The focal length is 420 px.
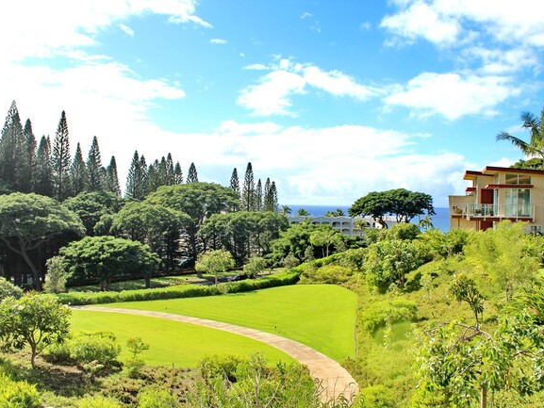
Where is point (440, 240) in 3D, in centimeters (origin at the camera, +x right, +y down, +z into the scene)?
(950, 207, 2319)

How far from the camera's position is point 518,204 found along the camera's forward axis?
22401mm

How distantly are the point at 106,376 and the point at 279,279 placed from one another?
71.5 ft

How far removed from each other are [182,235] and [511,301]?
2107 inches

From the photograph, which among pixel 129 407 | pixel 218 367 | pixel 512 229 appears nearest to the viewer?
pixel 129 407

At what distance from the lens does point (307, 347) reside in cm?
1508

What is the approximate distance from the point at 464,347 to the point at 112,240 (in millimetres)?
28989

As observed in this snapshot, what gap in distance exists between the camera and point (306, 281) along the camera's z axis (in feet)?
107

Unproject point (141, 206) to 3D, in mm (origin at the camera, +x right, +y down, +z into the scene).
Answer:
(-12194, 273, 39243)

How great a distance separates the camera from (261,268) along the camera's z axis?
3493 centimetres

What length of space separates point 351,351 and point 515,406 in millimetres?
8458

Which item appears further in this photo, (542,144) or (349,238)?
(349,238)

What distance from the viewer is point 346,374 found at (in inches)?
474

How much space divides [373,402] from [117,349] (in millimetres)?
7632

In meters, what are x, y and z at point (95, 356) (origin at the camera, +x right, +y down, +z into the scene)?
(-4.77, 4.14, 11.35)

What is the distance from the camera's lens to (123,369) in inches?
441

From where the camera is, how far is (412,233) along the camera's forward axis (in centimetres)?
3160

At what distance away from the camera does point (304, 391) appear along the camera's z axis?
6197 mm

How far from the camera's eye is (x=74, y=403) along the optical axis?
854 cm

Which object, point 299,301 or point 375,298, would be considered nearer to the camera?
point 375,298

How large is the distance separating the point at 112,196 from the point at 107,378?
37.6m

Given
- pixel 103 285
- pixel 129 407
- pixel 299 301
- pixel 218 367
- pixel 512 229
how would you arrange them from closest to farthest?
pixel 129 407 < pixel 218 367 < pixel 512 229 < pixel 299 301 < pixel 103 285

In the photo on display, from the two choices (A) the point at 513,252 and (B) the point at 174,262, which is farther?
(B) the point at 174,262
